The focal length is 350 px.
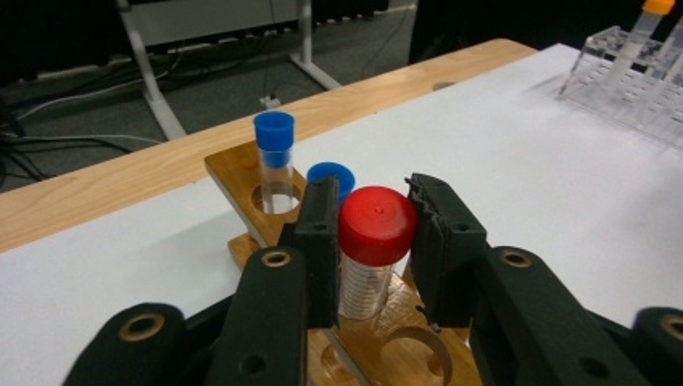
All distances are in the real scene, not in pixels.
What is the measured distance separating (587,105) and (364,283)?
1.453ft

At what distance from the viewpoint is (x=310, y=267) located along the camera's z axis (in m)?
0.08

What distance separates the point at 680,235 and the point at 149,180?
446 millimetres

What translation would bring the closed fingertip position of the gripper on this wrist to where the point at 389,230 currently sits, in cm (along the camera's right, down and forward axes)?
(0.2, 0.2, -2.6)

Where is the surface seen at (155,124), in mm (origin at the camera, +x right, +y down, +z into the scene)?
(-762, -284, 1426)

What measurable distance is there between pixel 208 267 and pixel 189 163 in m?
0.14

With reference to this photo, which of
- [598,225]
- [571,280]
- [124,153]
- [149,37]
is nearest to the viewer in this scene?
[571,280]

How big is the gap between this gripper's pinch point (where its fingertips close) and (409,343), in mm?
45

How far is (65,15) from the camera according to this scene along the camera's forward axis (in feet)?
5.07

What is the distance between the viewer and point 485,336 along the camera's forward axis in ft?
0.23

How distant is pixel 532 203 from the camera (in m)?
0.29

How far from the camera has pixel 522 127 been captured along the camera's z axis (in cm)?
37.7

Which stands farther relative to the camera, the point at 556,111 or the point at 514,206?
the point at 556,111

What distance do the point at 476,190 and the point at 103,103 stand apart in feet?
5.64

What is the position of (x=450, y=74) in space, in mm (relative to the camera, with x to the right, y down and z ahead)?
(158, -173, 508)

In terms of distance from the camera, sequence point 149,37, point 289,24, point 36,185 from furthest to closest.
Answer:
point 289,24 > point 149,37 > point 36,185

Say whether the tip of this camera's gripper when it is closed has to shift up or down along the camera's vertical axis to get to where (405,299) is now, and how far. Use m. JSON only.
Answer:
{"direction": "down", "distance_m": 0.031}

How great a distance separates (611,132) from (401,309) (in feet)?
1.28

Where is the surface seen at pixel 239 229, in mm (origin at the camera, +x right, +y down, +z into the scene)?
(-75, 26, 257)

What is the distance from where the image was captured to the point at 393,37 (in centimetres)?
222.9

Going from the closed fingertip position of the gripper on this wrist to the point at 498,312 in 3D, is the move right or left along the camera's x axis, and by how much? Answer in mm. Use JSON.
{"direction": "right", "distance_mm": 19}

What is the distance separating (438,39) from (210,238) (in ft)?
4.90

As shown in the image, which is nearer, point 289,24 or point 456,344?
point 456,344

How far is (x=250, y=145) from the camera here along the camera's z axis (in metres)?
0.19

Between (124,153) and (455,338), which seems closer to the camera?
(455,338)

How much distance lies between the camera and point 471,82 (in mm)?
447

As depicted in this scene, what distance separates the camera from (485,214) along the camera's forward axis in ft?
0.92
